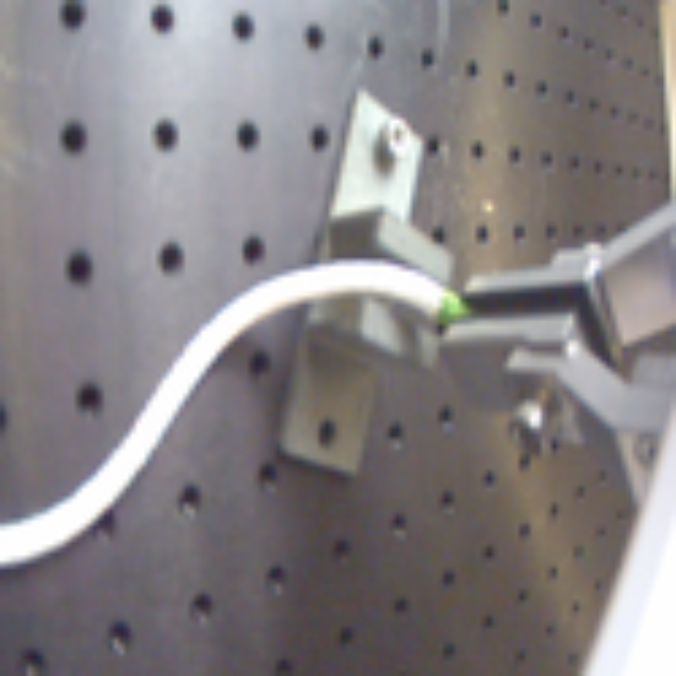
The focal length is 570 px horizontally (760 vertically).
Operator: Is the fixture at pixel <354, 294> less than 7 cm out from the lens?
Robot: Nope
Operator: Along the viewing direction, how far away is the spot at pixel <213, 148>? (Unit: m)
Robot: Roughly 0.153 m
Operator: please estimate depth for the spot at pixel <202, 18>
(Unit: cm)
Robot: Roughly 14.9 cm
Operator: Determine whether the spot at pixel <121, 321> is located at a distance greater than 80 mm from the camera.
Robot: Yep
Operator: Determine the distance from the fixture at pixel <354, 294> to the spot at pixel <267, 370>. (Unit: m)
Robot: Roughly 0.031 m
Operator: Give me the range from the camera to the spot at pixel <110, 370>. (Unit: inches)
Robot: Roughly 5.5 in
